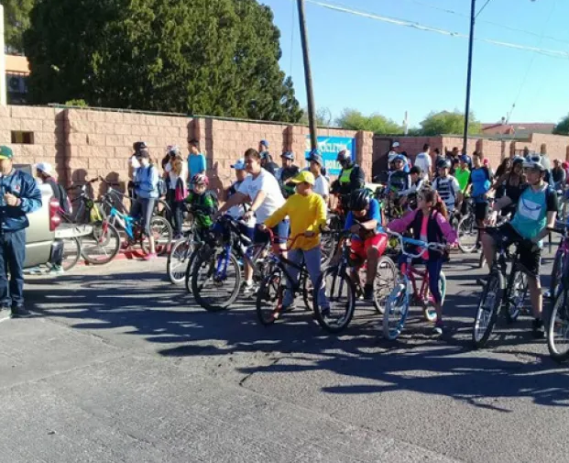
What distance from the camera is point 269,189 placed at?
348 inches

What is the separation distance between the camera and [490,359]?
633 centimetres

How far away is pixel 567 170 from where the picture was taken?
2439 cm

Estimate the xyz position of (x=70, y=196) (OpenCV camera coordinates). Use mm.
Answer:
(-4590, -744, 14038)

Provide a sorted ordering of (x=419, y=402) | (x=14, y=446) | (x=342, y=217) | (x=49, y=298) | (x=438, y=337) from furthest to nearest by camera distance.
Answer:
(x=342, y=217) → (x=49, y=298) → (x=438, y=337) → (x=419, y=402) → (x=14, y=446)

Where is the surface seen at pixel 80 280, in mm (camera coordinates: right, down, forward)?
(-3146, 749, 10074)

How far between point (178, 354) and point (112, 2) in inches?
863

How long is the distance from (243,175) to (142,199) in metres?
2.83

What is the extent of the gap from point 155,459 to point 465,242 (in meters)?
11.3

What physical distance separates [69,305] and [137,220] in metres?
3.73

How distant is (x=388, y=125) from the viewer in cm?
7368

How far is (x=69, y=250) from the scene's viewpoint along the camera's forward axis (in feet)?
35.5

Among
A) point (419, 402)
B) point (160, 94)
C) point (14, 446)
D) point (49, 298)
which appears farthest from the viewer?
point (160, 94)

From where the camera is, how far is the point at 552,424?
15.7 ft

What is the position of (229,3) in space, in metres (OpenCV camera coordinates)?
(-2.73, -11.37, 32.62)

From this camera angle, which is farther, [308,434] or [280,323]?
[280,323]

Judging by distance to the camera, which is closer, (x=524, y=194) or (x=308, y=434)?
(x=308, y=434)

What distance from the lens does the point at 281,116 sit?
39.5 meters

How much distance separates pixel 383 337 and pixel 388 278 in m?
1.39

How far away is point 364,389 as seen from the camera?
549 centimetres

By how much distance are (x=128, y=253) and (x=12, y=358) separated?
19.4 feet

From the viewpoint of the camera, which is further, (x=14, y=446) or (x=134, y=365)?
(x=134, y=365)

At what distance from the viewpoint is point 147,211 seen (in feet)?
38.4
